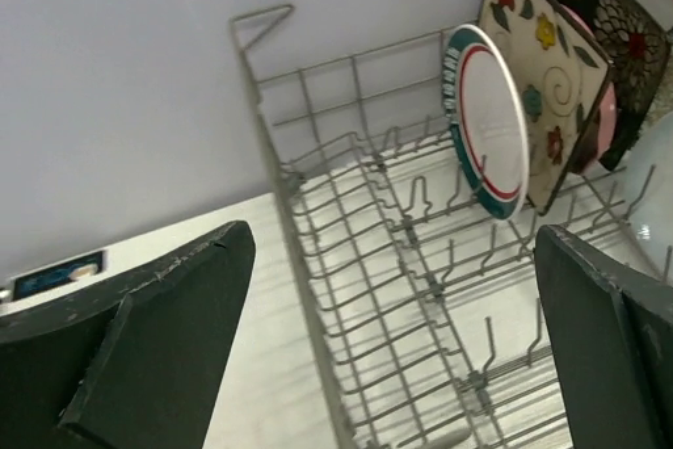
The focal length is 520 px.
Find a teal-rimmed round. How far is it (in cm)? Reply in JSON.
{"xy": [486, 118], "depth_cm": 52.4}
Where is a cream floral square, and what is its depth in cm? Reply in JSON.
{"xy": [543, 67], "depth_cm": 51.2}
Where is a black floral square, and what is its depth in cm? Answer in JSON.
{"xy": [617, 40], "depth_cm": 54.2}
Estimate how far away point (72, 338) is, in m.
0.073
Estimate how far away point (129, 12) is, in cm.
45.6
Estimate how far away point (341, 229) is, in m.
0.621
